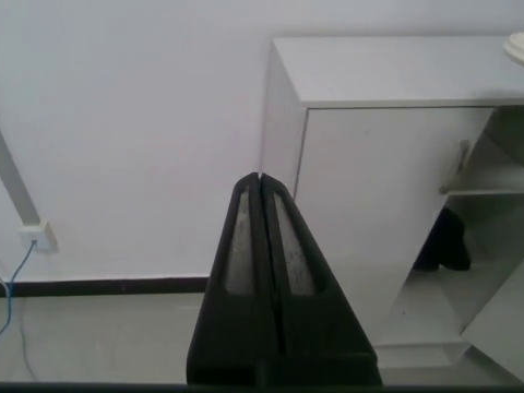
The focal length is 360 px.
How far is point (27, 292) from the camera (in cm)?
109.8
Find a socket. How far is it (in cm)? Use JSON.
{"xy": [38, 234], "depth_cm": 91.8}
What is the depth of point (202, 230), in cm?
97.4
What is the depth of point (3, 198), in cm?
86.4
